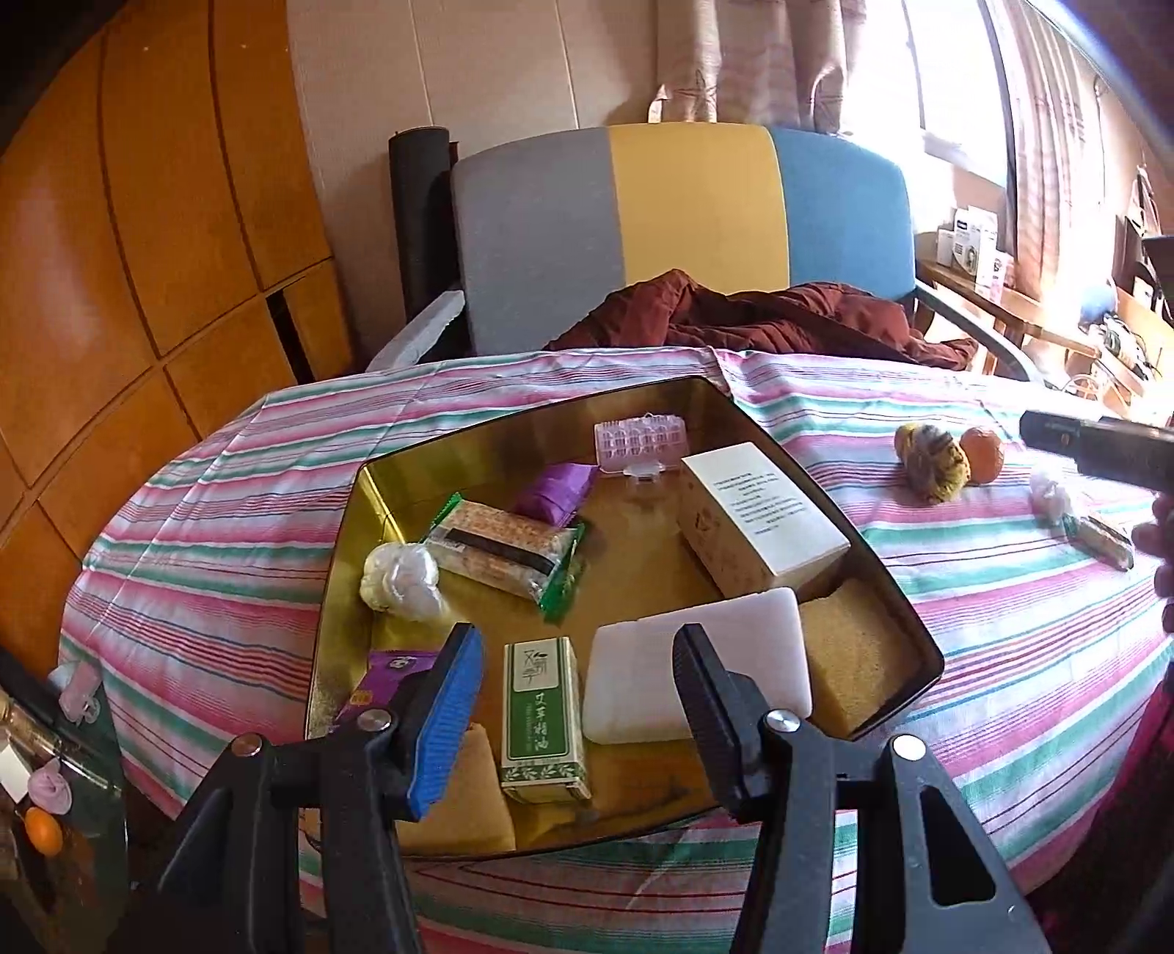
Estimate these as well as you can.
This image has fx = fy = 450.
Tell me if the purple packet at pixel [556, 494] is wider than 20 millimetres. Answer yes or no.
yes
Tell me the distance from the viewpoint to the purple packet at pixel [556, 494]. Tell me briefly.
The camera is separated from the purple packet at pixel [556, 494] by 276 millimetres.
